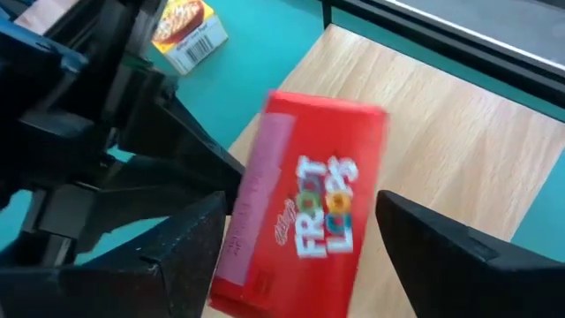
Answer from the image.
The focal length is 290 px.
### Please estimate the fingertips' distance from the red cereal box seen at (287, 269).
The red cereal box seen at (287, 269) lies roughly 0.030 m from the fingertips.

### Report the horizontal and vertical correction that brings the gripper in line with the black frame bar seen at (532, 75).
For the TCP to aim directly at the black frame bar seen at (532, 75), the required in-plane correction is 0.198 m right and 0.037 m up.

### Distance the end effector must still advance to come level with the yellow box seen at (189, 35)?
For the fingertips to be even with the yellow box seen at (189, 35), the arm must advance 0.224 m.

